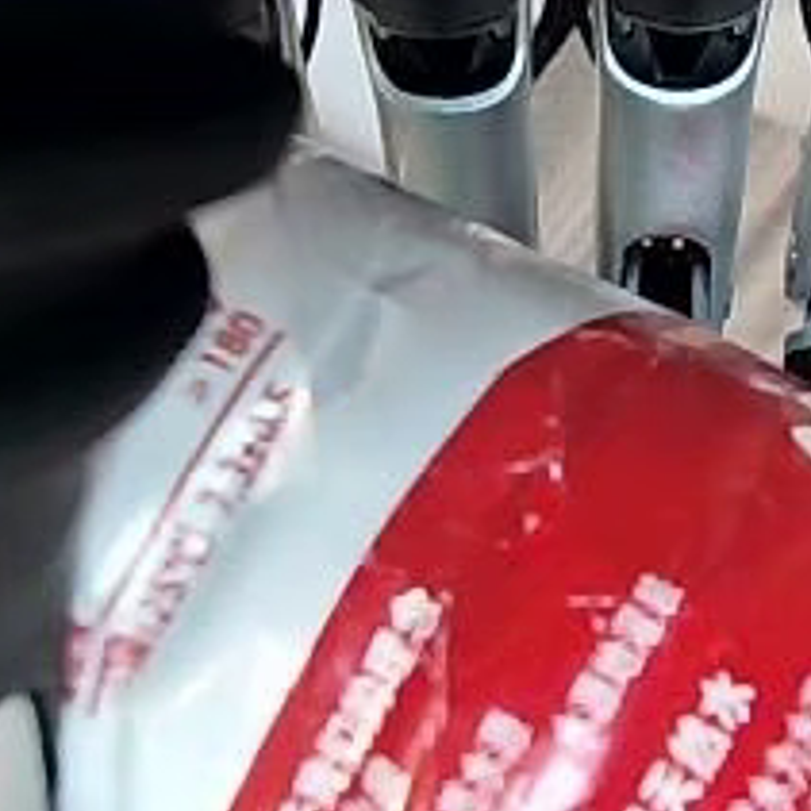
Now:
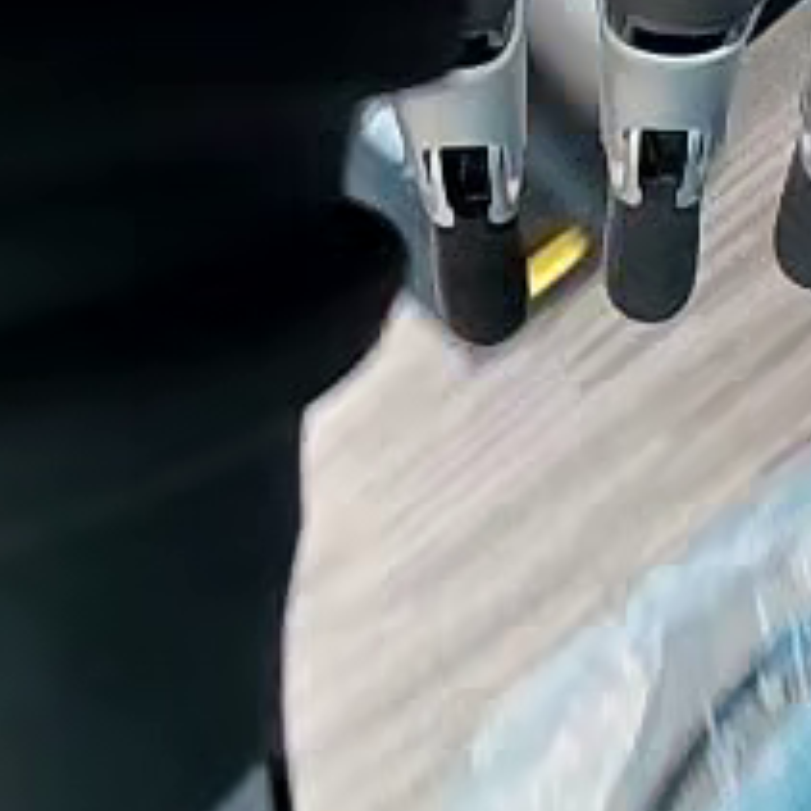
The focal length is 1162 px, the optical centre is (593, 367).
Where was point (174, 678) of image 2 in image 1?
on the gripper
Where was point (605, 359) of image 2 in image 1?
hidden
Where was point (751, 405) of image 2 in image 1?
hidden
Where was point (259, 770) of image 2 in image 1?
on the gripper
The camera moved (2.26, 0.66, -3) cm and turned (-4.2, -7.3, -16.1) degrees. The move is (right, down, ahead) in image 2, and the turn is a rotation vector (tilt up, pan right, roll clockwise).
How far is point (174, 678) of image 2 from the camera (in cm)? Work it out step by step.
Same point in image 1: it moves with the camera, so can't triangulate
Estimated depth ≈ 5.8 cm
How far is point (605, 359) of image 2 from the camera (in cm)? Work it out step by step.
Same point in image 1: hidden, so can't triangulate
Estimated depth ≈ 109.1 cm
